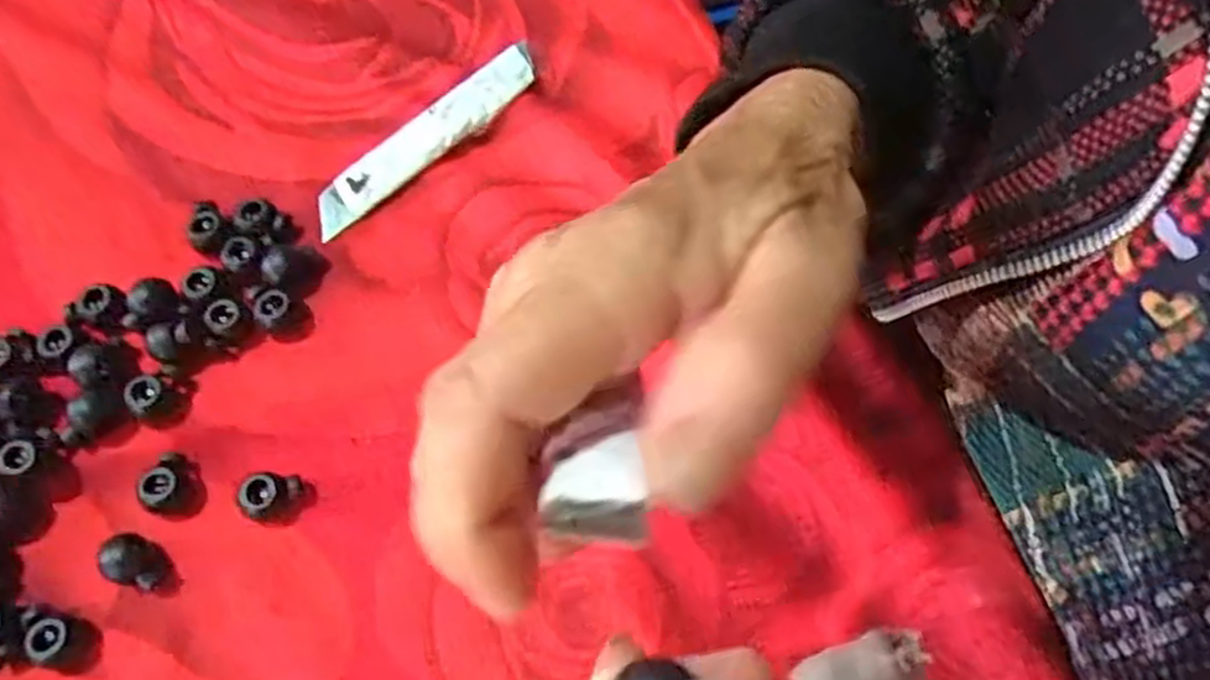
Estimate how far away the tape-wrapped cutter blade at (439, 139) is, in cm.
32.7
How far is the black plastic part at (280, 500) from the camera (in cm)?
27.8
